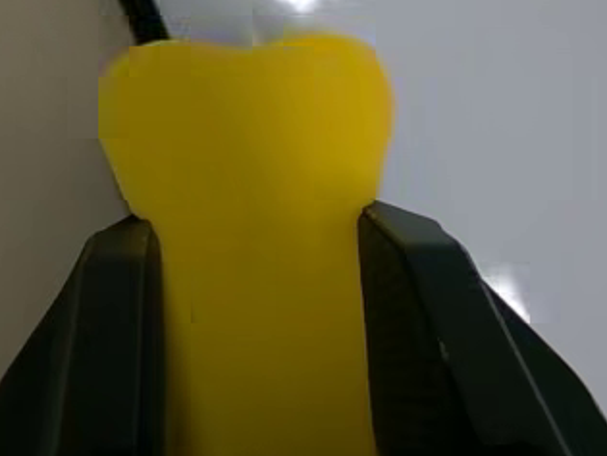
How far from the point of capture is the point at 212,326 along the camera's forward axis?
0.089 metres

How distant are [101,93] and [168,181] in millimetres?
15

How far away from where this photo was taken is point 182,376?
0.089m

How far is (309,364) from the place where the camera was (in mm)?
91

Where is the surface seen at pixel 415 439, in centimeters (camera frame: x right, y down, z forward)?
(1.0, 2.0, 7.7)

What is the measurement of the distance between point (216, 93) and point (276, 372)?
0.034 metres

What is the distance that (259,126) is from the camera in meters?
0.093

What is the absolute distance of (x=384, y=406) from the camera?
0.087 m

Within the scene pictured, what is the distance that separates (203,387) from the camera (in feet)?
0.292

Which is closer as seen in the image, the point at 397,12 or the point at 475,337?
the point at 475,337

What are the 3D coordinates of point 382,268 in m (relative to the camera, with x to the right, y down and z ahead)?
(0.008, 0.004, 0.086)

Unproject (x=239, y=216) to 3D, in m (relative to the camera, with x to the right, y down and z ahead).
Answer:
(-0.008, -0.001, 0.091)

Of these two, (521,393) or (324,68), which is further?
(324,68)

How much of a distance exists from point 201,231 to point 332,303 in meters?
0.018

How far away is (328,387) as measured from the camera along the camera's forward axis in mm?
92

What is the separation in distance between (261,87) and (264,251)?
0.020 m

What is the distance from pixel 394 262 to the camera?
83 millimetres

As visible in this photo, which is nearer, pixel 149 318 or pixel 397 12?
pixel 149 318

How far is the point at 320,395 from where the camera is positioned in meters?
0.091

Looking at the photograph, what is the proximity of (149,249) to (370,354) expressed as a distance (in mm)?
28

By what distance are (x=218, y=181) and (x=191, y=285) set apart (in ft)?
0.042
